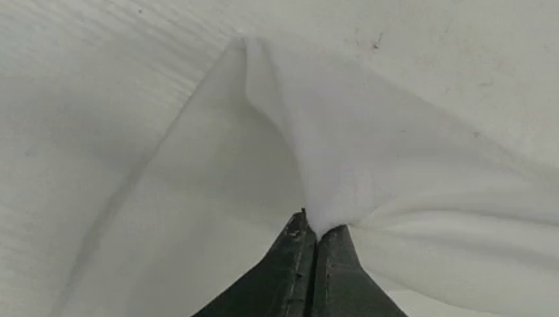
[request] So how far away from us is the point at (x=334, y=210) in this picture?
[reply] approx. 24.3 centimeters
[request] The point at (x=512, y=284) and the point at (x=22, y=24): which is further from the camera?
[reply] the point at (x=512, y=284)
[request] Determine whether the point at (x=343, y=55) is located at a distance greater than 33 centimeters from the camera. Write 1 for yes and 0 for no.
[reply] 0
